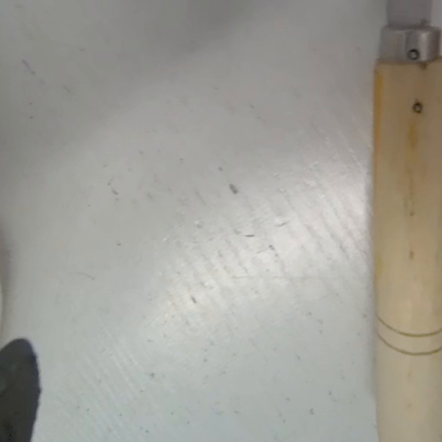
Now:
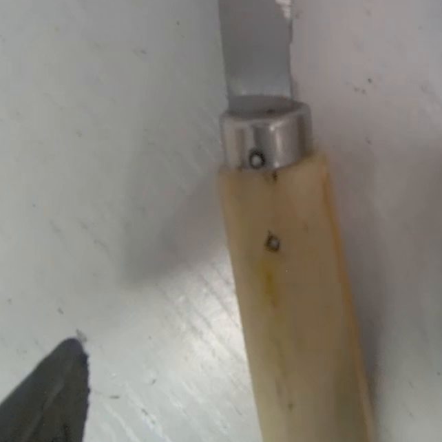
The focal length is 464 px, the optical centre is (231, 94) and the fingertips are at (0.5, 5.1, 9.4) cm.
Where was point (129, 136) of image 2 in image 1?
[299, 44]
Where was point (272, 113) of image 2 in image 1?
[421, 27]
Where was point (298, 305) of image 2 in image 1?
[427, 148]
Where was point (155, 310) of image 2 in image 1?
[294, 171]
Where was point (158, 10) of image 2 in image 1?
out of view
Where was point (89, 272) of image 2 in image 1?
[248, 141]
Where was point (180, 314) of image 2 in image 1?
[312, 175]
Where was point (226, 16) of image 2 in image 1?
out of view
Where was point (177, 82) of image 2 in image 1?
[342, 8]
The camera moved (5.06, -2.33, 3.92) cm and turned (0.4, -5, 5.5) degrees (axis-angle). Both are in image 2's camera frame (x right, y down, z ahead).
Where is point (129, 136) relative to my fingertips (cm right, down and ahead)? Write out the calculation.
In image 1: (299, 44)
Lens distortion: small
Corrected for the turn = (299, 44) rotated by (-0.4, 5, -5.5) degrees = (336, 38)
Shift in x = 336 - 129 = 207 px
Pixels from centre = 336 - 231 = 105 px
Depth = (focal length · move right - pixels from centre · move ahead) / shift = (464 · 5.06 - 105 · 3.92) / 207 = (2347.84 - 411.6) / 207 = 1936.24 / 207 = 9.4 cm
Right of the camera = (x - centre x) · depth / focal length = (129 - 231) · 9.4 / 464 = -2.1 cm
Down from the camera = (y - centre y) · depth / focal length = (136 - 94) · 9.4 / 464 = 0.9 cm
From the fingertips = (right, down, depth) - fingertips = (-2.1, 0.9, 9.4) - (0.5, 5.1, 9.4) = (-2.6, -4.2, 0.0) cm
If I closed now, would that point be between the fingertips? no
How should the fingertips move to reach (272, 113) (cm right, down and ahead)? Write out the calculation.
In image 1: (421, 27)
Lens distortion: small
Corrected for the turn = (421, 27) rotated by (-0.4, 5, -5.5) degrees = (462, 7)
Shift in x = 462 - 272 = 190 px
Pixels from centre = 462 - 231 = 231 px
Depth = (focal length · move right - pixels from centre · move ahead) / shift = (464 · 5.06 - 231 · 3.92) / 190 = (2347.84 - 905.52) / 190 = 1442.32 / 190 = 7.6 cm
Right of the camera = (x - centre x) · depth / focal length = (272 - 231) · 7.6 / 464 = 0.7 cm
Down from the camera = (y - centre y) · depth / focal length = (113 - 94) · 7.6 / 464 = 0.3 cm
From the fingertips = (right, down, depth) - fingertips = (0.7, 0.3, 7.6) - (0.5, 5.1, 9.4) = (0.2, -4.8, -1.8) cm
If I closed now, would that point be between the fingertips? no
